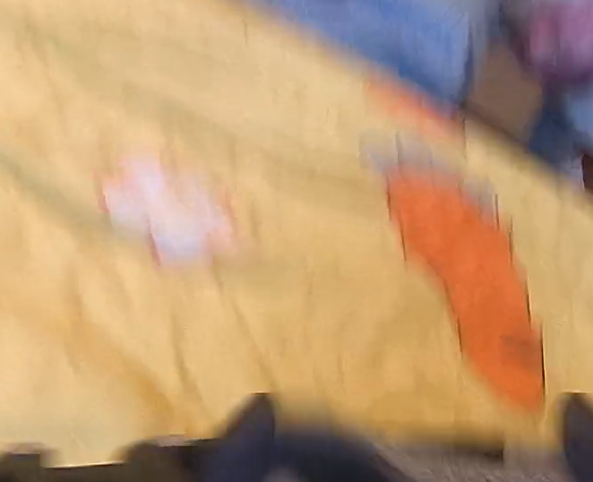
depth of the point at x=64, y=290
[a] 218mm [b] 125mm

[a] 218mm

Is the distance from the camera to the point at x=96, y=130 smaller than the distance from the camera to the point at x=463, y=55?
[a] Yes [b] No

[a] Yes

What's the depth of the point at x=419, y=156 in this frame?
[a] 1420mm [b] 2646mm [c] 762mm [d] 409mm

[d] 409mm

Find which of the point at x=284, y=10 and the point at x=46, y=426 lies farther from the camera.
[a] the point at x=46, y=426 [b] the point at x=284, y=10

[b] the point at x=284, y=10

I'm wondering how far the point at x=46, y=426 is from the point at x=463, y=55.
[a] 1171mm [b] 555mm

[b] 555mm

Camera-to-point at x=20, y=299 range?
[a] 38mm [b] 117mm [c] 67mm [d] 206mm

[d] 206mm

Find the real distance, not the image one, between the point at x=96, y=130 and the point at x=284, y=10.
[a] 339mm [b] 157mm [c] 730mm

[a] 339mm

